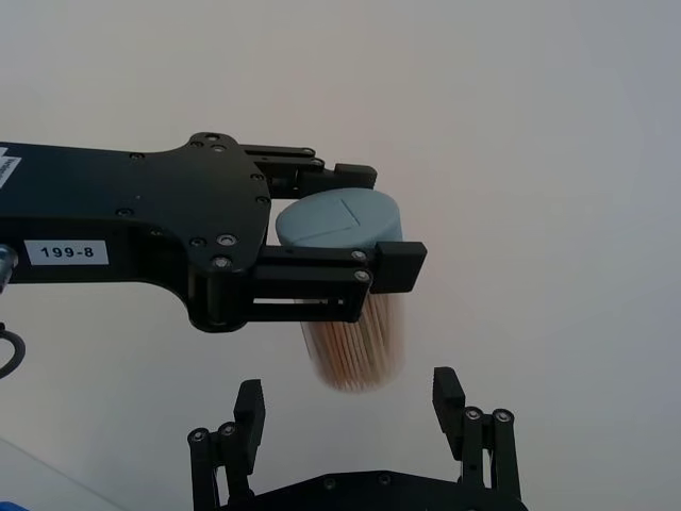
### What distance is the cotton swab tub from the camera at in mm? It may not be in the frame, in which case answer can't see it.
160 mm.

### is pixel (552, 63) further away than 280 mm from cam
Yep.

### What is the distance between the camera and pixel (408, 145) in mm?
404 mm.

